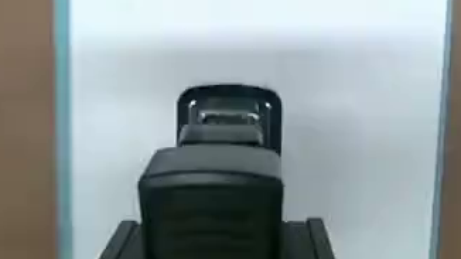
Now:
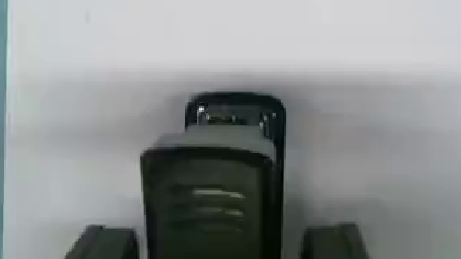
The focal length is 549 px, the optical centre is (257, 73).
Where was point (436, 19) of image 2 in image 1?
[374, 7]
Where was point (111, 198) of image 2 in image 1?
[148, 135]
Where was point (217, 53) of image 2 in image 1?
[222, 32]
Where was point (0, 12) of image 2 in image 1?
[65, 4]
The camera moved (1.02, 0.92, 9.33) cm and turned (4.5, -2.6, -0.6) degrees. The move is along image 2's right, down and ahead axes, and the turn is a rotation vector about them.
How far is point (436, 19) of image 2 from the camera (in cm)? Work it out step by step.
Match in image 1: (374, 7)
Lens distortion: small
Corrected for the turn = (374, 7) rotated by (-4.5, 2.6, 0.6) degrees = (400, 51)
Parallax in x = 400 - 436 = -36 px
Pixels from centre = 400 - 257 = 143 px
Depth = (focal length * move right - pixels from centre * move ahead) / parallax = (549 * 1.02 - 143 * 9.33) / (-36) = (559.98 - 1334.19) / (-36) = -774.21 / (-36) = 21.5 cm
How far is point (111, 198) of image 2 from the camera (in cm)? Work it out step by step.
Match in image 1: (148, 135)
Lens distortion: small
Corrected for the turn = (148, 135) rotated by (-4.5, 2.6, 0.6) degrees = (172, 177)
Parallax in x = 172 - 111 = 61 px
Pixels from centre = 172 - 257 = -85 px
Depth = (focal length * move right - pixels from centre * move ahead) / parallax = (549 * 1.02 - (-85) * 9.33) / 61 = (559.98 - (-793.05)) / 61 = 1353.03 / 61 = 22.2 cm
